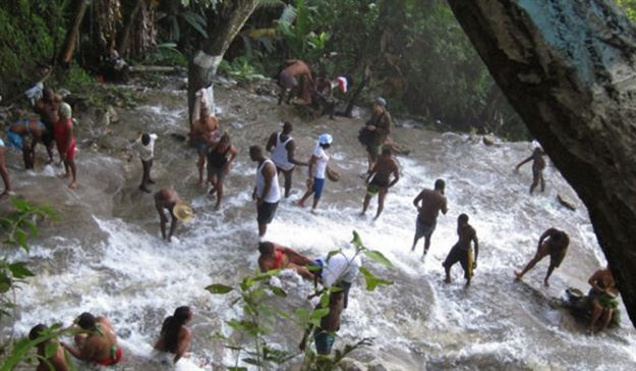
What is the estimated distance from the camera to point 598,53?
1.35m

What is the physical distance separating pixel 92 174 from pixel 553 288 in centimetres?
731

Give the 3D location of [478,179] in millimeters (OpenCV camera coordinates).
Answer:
(3328, -116, 12594)

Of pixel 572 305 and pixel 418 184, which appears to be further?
pixel 418 184

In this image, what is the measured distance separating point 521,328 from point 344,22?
9.59 m

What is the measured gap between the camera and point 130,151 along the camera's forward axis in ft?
33.9

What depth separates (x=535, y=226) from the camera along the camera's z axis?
11.2 metres

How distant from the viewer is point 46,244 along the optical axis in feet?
24.1

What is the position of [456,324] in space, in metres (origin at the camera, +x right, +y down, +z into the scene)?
(1.80, 1.81, 7.91)

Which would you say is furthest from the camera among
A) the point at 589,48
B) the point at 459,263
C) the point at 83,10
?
the point at 83,10

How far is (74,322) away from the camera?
220 centimetres

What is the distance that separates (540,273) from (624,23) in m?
8.96

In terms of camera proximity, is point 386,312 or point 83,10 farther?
point 83,10

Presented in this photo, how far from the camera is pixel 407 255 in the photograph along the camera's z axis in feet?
30.5

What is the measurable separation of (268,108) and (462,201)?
4606 mm

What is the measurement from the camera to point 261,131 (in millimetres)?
12195

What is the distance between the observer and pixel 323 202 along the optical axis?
10.2 m

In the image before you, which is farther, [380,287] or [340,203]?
[340,203]

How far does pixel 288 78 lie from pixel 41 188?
610cm

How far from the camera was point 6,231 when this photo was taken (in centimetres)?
729

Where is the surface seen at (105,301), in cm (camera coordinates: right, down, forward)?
(-237, 129, 679)

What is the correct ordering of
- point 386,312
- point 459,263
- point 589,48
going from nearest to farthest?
1. point 589,48
2. point 386,312
3. point 459,263

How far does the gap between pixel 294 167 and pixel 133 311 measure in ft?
13.9
